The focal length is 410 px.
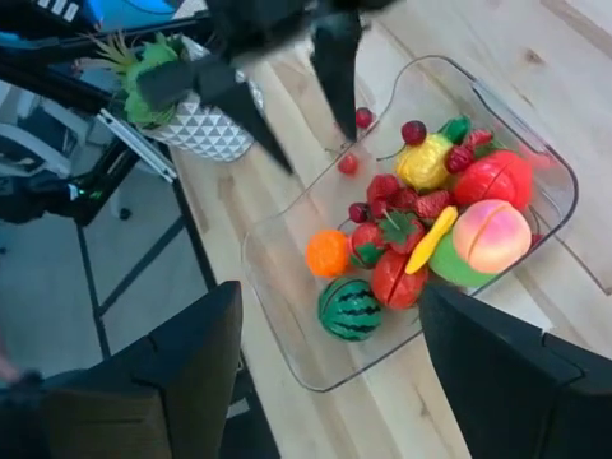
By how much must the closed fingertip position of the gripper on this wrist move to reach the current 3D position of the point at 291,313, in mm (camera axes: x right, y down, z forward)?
(-27, 79, 377)

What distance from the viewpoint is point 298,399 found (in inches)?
18.08

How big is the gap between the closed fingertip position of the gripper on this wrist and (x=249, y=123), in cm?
18.8

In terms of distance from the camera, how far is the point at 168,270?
1.975 m

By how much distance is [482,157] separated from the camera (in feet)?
1.153

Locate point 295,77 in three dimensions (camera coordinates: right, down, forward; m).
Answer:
(-0.014, -0.201, 0.548)

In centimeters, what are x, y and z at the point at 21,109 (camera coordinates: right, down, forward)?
(-119.3, -50.4, 171.9)

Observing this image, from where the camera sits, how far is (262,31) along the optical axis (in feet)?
0.833

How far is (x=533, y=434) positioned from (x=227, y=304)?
60 mm

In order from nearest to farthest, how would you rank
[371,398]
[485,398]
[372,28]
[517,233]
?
[485,398], [517,233], [371,398], [372,28]

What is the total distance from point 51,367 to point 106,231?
929mm

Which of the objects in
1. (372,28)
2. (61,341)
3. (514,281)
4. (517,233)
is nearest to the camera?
(517,233)

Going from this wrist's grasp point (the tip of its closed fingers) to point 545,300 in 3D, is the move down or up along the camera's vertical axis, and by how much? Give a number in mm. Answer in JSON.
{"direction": "down", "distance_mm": 39}

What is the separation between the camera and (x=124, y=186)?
7.784 ft

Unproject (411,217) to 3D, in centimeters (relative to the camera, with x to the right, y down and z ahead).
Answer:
(9.0, -1.0, 35.8)

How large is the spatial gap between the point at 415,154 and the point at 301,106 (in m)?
0.210

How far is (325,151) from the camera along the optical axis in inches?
19.55

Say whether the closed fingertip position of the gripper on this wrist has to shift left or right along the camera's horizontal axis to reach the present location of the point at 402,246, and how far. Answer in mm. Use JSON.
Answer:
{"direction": "right", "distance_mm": 71}

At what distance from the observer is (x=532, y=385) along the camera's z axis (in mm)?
67

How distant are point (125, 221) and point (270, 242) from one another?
79.25 inches

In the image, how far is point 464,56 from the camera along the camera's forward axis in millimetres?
411

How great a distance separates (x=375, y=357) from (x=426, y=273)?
0.112 m

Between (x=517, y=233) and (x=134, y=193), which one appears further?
(x=134, y=193)

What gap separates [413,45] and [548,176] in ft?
0.665

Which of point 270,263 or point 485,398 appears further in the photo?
point 270,263

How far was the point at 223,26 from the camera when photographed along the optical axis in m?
0.251

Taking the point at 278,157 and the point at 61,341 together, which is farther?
the point at 61,341
